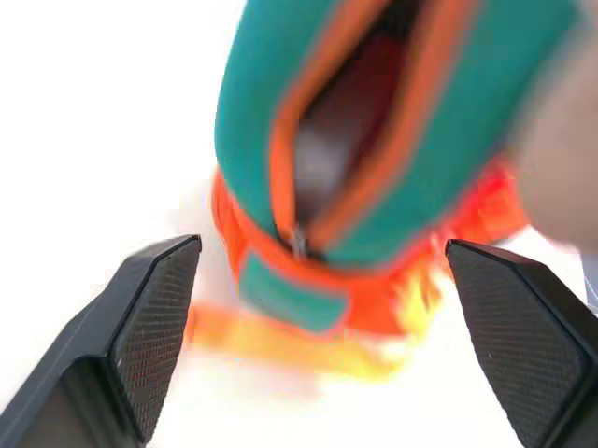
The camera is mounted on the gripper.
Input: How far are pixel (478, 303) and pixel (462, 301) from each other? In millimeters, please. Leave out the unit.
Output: 7
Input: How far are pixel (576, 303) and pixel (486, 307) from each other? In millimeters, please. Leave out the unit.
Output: 22
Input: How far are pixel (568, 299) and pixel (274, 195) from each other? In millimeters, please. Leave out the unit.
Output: 68
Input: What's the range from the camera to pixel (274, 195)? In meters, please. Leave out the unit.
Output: 0.098
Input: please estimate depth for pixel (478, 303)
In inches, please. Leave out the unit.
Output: 3.5
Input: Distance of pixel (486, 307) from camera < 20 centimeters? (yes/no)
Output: Yes
